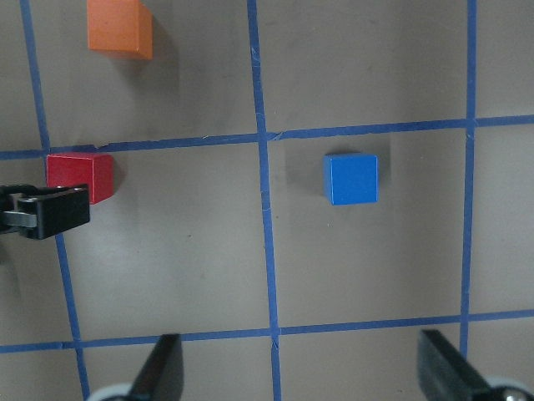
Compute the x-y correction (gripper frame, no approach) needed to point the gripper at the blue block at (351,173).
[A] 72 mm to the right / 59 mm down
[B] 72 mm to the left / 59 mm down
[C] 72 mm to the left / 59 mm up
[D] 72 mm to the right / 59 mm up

[D]

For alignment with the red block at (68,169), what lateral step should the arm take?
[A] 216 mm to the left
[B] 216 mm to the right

[A]

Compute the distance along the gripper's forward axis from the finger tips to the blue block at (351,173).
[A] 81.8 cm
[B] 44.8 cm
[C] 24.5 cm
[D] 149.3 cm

[C]

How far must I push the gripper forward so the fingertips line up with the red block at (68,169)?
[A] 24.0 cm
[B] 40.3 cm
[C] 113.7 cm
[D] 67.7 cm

[A]

